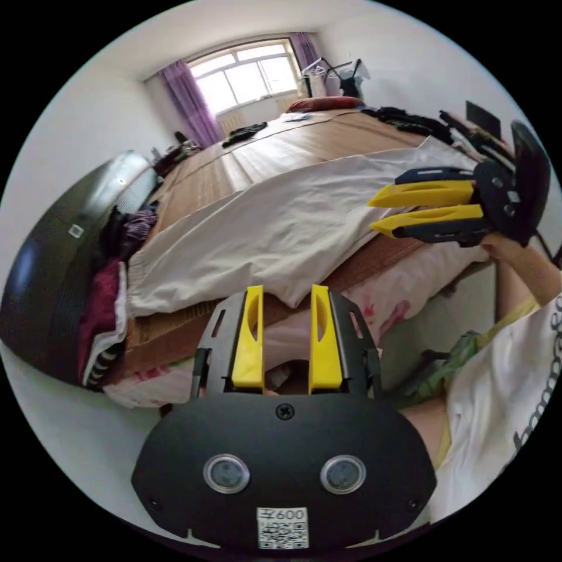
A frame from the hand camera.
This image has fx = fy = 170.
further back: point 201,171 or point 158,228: Point 201,171.
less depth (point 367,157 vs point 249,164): Point 367,157.
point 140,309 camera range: 39 cm.
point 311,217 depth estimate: 43 cm.
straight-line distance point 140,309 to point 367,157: 104 cm.
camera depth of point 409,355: 89 cm.
